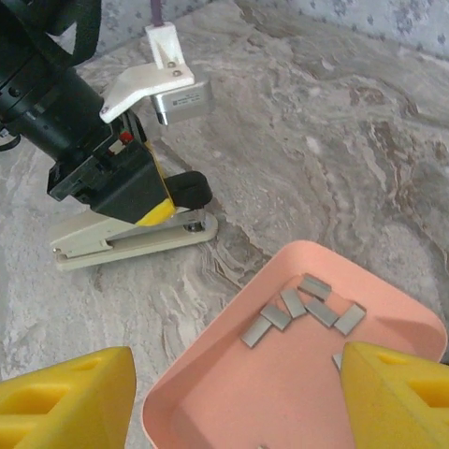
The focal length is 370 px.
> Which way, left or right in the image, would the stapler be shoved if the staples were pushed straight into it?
left
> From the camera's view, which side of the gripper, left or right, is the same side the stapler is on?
left
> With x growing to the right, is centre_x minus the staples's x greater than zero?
no
